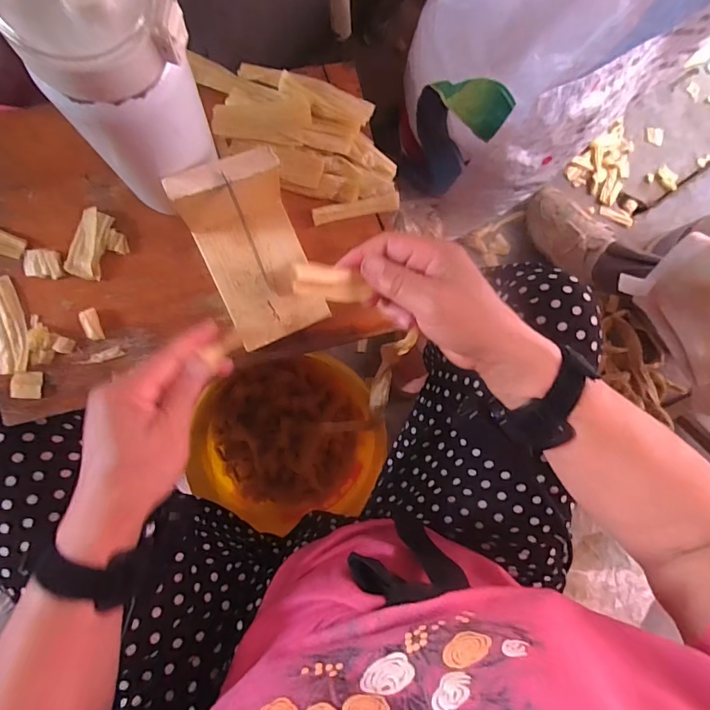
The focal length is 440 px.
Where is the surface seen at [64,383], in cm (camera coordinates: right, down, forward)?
(-22.9, 2.2, 34.7)

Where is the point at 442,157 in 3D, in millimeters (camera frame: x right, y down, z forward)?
(130, -292, 651)

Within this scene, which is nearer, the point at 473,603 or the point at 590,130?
the point at 473,603

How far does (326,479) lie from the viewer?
0.676 meters

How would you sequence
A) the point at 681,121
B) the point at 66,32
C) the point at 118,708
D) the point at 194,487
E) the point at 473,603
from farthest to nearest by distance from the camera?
1. the point at 681,121
2. the point at 194,487
3. the point at 118,708
4. the point at 473,603
5. the point at 66,32

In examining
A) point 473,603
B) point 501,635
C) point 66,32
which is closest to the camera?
point 66,32

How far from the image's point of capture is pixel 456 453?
0.422 metres

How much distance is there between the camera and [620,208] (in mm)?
947

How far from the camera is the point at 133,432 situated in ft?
0.858

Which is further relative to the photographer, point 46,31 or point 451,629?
point 451,629

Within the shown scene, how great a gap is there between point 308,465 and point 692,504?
473mm

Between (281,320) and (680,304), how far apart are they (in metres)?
0.520

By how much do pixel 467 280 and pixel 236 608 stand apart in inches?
13.19

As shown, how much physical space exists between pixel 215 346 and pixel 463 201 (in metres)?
0.566

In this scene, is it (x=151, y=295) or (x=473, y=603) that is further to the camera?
(x=151, y=295)

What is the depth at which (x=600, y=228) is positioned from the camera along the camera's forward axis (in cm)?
79.7

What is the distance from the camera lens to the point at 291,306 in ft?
1.189

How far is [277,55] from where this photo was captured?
0.774m

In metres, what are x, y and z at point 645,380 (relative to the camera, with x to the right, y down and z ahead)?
(0.569, 0.050, 0.862)

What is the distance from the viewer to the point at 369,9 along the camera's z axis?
82.9cm

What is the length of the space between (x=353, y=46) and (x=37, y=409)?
84.7 centimetres

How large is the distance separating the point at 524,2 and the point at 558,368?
0.319 m

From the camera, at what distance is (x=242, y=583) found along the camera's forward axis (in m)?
0.402
